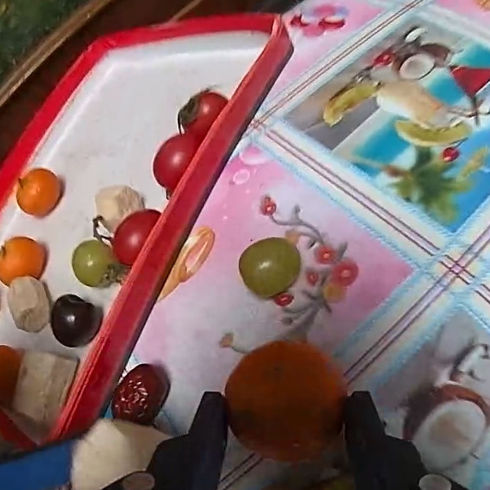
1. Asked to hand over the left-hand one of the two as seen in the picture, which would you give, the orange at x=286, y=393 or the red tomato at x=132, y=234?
The red tomato.
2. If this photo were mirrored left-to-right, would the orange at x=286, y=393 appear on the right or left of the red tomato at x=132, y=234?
Left.
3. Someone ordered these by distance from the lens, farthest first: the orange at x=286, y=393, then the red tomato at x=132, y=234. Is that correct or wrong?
Wrong.
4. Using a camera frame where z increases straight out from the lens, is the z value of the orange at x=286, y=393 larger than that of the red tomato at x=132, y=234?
No.
